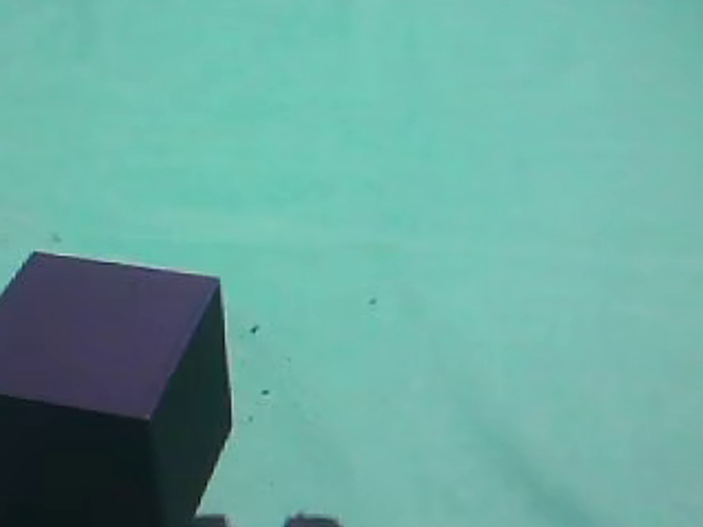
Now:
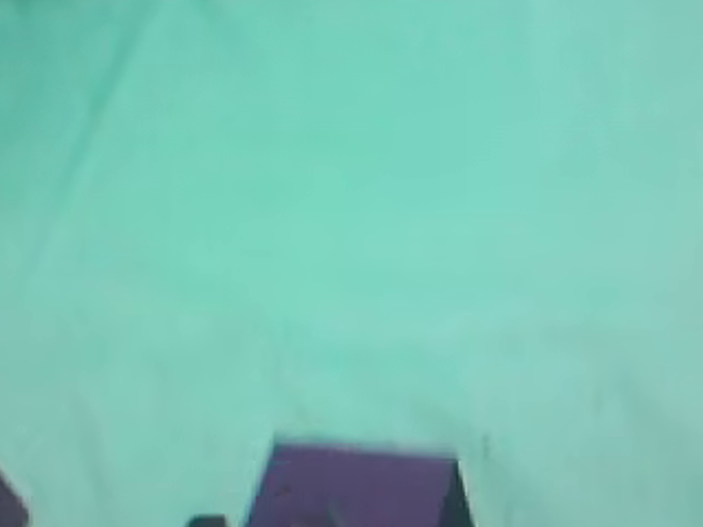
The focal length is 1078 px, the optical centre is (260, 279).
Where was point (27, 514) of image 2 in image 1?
out of view
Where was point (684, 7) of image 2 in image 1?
[503, 6]
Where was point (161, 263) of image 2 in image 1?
out of view
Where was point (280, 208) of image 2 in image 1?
[86, 114]
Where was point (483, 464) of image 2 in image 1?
[251, 345]
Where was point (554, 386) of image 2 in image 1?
[332, 290]
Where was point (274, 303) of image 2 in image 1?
[61, 192]
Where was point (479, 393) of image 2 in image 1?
[257, 288]
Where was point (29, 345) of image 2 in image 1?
out of view
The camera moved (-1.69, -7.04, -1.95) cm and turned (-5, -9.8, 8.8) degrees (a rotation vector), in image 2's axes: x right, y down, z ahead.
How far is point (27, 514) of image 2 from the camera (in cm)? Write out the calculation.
In image 1: out of view, so can't triangulate
Estimated depth: about 37.9 cm
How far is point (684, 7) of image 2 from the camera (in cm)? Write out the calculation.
In image 1: (503, 6)
Lens distortion: small
With the camera's turn undone = (503, 6) rotated by (5, 9.8, -8.8) degrees = (659, -166)
Disparity in y = -166 - 7 = -173 px
Pixels from centre = -166 - 279 = -445 px
Depth = (focal length * move down - pixels from centre * move ahead) / disparity = (1078 * (-7.04) - (-445) * (-1.95)) / (-173) = (-7589.12 - 867.75) / (-173) = -8456.87 / (-173) = 48.9 cm
